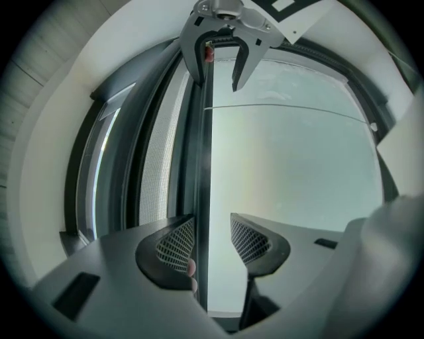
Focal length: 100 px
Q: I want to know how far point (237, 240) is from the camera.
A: Roughly 9.5cm
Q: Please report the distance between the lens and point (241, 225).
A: Roughly 9.0cm
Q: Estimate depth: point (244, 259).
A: Roughly 8.2cm
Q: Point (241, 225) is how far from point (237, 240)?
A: Roughly 2.3cm
